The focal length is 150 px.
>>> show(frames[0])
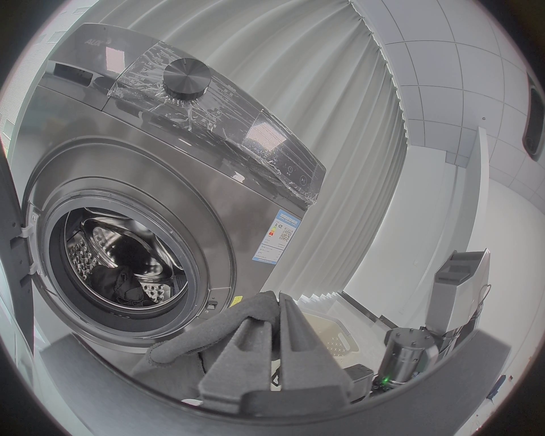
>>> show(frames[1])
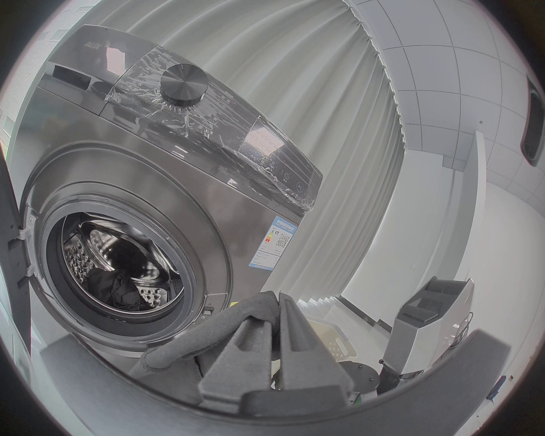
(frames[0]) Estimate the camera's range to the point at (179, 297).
29.0 centimetres.
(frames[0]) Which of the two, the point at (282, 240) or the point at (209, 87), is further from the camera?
The point at (282, 240).
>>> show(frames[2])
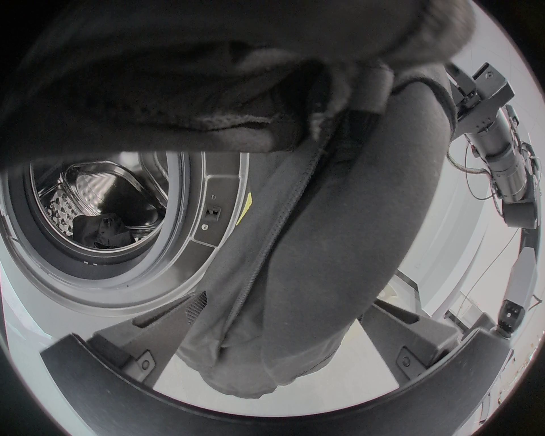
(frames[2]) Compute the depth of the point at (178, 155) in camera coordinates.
13.0 centimetres.
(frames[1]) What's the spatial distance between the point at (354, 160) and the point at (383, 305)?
205.4 centimetres.
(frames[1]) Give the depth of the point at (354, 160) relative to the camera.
103.4 centimetres.
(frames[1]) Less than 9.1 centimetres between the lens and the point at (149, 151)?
No.
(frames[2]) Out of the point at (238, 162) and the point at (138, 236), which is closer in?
The point at (238, 162).
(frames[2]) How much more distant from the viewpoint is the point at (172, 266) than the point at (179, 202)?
3.2 centimetres.
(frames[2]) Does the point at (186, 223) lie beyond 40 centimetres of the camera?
No.
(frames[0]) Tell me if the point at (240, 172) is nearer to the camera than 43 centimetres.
Yes.
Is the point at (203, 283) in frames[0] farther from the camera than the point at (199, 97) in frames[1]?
Yes.
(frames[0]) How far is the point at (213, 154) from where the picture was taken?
17.6 centimetres.
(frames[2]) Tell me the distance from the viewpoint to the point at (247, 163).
17.1 centimetres.
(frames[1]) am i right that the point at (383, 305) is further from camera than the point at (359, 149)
Yes.
